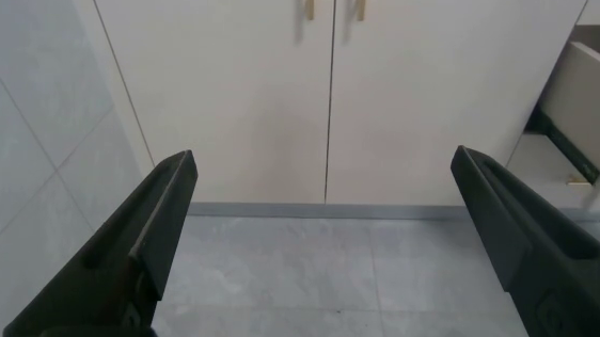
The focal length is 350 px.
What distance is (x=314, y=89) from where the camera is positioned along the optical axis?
0.69 metres

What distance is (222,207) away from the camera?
1.00 m

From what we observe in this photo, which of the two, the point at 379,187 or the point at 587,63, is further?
the point at 379,187

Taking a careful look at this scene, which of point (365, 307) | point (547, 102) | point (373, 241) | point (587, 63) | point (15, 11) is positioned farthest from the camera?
point (373, 241)

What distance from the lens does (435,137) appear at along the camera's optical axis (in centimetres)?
76.9

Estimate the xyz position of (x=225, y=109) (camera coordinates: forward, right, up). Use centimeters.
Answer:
(72.5, -15.4, 12.3)

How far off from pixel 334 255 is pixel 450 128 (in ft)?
1.42

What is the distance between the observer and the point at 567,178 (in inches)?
33.30

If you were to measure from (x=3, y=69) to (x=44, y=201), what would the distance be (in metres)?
0.19

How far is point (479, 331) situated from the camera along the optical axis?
78.7cm

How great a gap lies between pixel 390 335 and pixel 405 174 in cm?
37.4

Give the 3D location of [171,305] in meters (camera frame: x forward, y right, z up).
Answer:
(0.818, -0.307, -0.327)

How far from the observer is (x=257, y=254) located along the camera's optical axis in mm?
930

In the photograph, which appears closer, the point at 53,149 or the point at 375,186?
the point at 53,149

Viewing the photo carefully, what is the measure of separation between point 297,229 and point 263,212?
0.369 ft

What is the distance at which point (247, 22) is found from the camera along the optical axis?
61.1 centimetres

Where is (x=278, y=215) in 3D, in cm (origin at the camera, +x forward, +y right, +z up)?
(101.6, -6.4, -13.8)

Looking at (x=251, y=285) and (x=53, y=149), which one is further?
(x=251, y=285)

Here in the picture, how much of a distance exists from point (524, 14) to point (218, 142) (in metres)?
0.63

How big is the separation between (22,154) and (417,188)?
0.79 meters

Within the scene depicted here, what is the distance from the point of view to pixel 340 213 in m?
1.01

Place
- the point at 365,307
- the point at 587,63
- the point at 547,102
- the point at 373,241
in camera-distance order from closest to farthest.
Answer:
the point at 587,63
the point at 547,102
the point at 365,307
the point at 373,241

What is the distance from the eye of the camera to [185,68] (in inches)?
26.26
